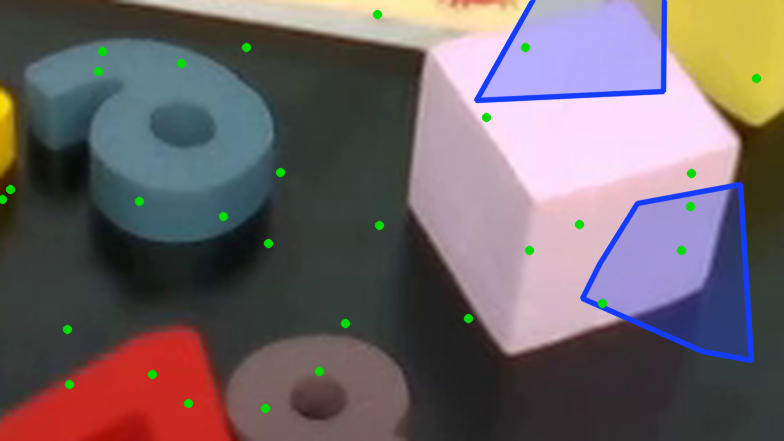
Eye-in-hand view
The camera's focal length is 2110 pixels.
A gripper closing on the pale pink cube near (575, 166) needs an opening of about 45 millimeters.
